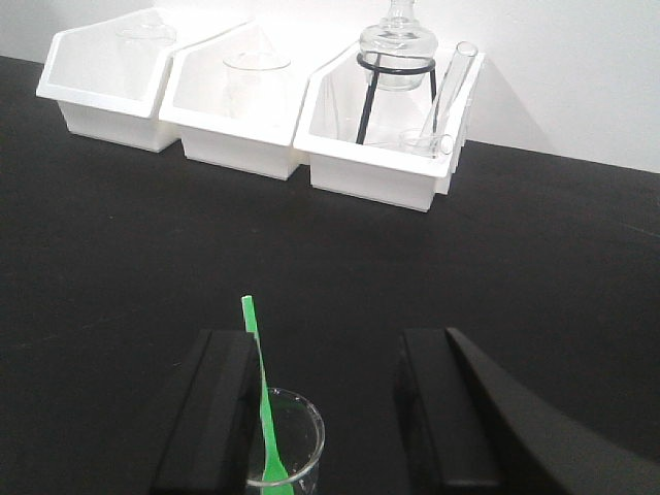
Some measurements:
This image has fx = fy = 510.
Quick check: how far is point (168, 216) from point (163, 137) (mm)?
148 millimeters
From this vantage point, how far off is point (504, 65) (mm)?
618 millimeters
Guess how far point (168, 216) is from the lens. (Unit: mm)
491 millimeters
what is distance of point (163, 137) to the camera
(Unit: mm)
597 millimeters
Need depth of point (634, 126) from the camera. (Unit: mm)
602 millimeters
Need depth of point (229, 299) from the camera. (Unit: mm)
398 millimeters
